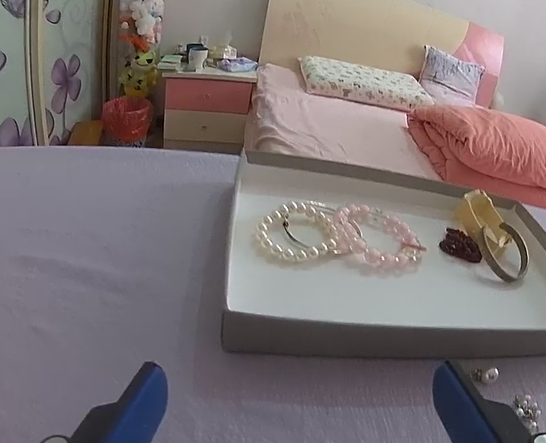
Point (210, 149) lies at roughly 201.1 cm from the camera.
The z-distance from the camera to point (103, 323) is 21.9 cm.
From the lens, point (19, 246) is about 26.3 cm away.
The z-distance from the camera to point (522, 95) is 224.7 cm.
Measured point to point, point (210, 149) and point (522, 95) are 216.4 cm apart.
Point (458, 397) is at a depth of 8.7 cm.
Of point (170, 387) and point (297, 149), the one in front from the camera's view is point (170, 387).
